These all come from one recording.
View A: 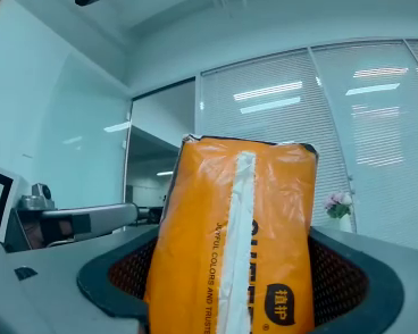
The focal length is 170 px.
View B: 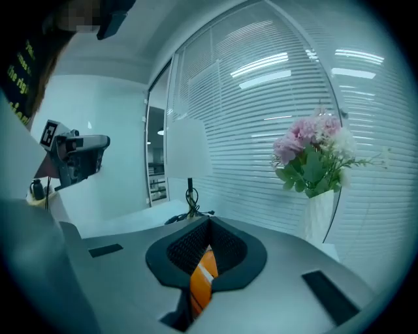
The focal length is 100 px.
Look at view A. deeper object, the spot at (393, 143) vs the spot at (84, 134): spot at (84, 134)
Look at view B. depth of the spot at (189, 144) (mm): 270
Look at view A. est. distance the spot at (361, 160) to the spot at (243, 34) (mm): 1582
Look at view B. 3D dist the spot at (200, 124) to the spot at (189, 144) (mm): 72
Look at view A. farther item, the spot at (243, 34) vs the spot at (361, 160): spot at (243, 34)
